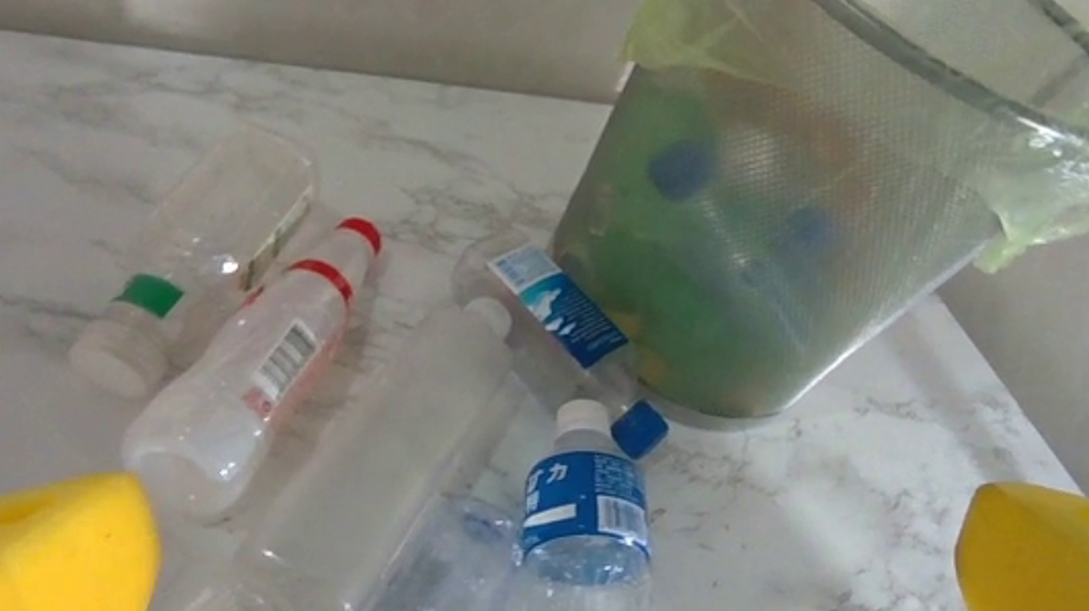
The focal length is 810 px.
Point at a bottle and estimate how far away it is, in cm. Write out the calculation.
Position in the image: (208, 245)
Endpoints: (106, 389), (281, 138)
Size in the image = √((281 - 106)² + (389 - 138)²) = 306 px
Real size ≈ 16.7 cm
Depth = focal length × real size / size in the image = 810 × 16.7 / 306 = 44.2 cm
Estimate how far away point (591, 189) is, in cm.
50.0
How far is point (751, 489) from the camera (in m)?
0.52
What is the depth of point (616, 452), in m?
0.43
